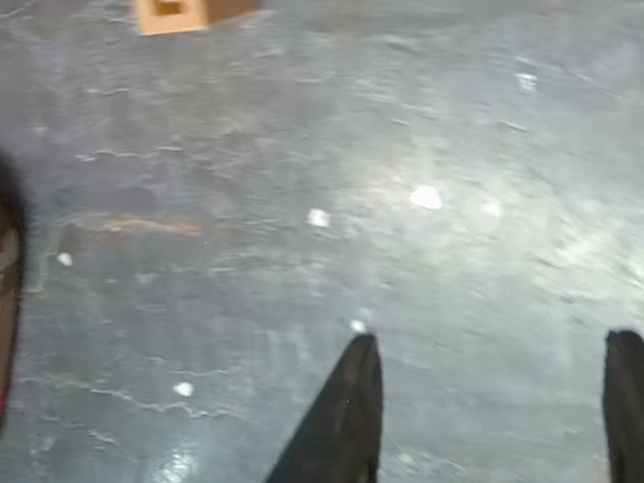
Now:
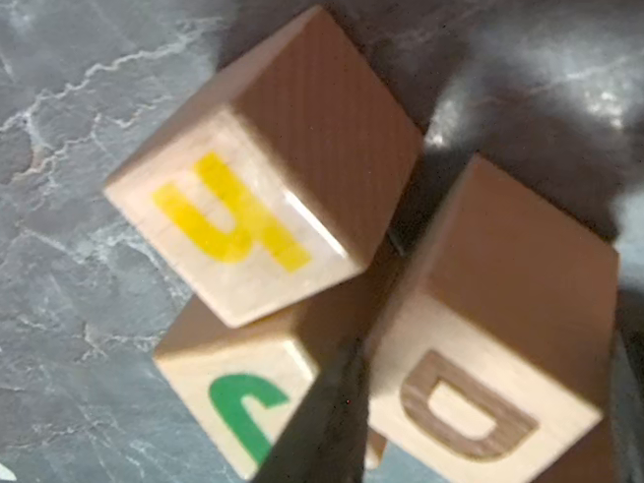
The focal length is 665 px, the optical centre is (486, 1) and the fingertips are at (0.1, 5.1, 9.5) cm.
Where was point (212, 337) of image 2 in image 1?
out of view
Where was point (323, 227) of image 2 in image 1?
out of view
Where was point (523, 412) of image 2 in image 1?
out of view
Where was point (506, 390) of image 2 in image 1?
out of view
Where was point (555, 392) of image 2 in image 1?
out of view
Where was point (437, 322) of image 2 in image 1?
out of view
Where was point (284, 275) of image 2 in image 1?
out of view
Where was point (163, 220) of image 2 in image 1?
out of view
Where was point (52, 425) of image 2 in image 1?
[520, 166]
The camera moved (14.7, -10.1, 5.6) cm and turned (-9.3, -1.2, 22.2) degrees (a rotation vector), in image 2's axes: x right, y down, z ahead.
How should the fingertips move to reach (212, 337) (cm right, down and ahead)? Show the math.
Match in image 1: out of view, so can't triangulate
Estimated depth ≈ 10.5 cm
Right of the camera ≈ -4.3 cm
Down from the camera ≈ 5.0 cm
From the fingertips = (right, down, depth) − fingertips = (-4.3, 5.0, 10.5) − (0.1, 5.1, 9.5) = (-4.4, -0.1, 1.0) cm
Between the fingers? maybe
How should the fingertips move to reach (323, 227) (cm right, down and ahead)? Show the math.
Match in image 1: out of view, so can't triangulate
Estimated depth ≈ 8.8 cm
Right of the camera ≈ -2.2 cm
Down from the camera ≈ 2.8 cm
From the fingertips = (right, down, depth) − fingertips = (-2.2, 2.8, 8.8) − (0.1, 5.1, 9.5) = (-2.3, -2.3, -0.7) cm
Between the fingers? no
